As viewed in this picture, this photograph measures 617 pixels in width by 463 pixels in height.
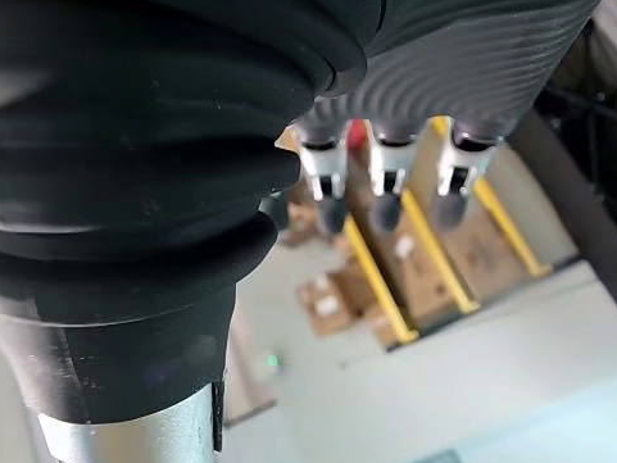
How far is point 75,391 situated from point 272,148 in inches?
2.16

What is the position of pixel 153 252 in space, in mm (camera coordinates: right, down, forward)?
(-23, 3, 61)

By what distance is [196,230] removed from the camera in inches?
2.52

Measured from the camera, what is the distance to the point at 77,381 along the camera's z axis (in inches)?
2.68

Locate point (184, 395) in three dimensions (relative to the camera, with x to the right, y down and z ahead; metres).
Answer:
(-0.025, 0.033, 0.078)

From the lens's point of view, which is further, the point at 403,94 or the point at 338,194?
the point at 338,194

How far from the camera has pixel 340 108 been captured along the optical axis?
0.340 ft

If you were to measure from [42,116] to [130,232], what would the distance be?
1.8 cm

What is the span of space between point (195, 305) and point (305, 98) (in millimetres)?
40

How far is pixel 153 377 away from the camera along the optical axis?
0.07 metres

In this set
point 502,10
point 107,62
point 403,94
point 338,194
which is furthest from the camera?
point 338,194

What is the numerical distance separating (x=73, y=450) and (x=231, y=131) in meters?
0.07

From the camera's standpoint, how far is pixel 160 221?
0.184 ft

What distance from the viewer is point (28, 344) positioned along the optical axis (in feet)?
0.21

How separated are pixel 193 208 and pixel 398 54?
0.164 feet

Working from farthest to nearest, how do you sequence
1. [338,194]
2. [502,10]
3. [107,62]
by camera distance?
1. [338,194]
2. [502,10]
3. [107,62]

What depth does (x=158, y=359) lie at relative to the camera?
7.1 cm

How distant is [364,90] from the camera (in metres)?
0.09

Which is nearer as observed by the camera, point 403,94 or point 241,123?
point 241,123

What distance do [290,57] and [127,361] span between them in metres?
0.06

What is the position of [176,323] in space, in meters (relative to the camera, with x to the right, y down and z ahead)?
(-0.023, 0.017, 0.069)

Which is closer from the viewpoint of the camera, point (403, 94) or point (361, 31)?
point (361, 31)

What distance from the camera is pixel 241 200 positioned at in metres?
0.07
